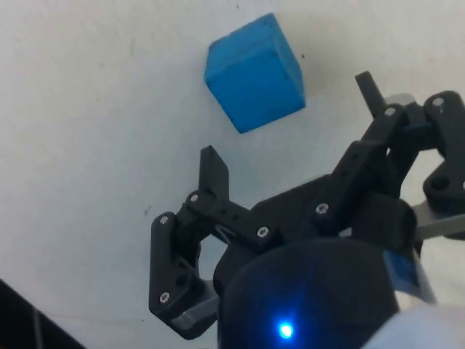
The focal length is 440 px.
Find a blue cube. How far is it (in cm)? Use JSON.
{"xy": [252, 72], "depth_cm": 27.1}
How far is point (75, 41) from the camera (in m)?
0.32
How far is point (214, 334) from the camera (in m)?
0.58
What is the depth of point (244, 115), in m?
0.29
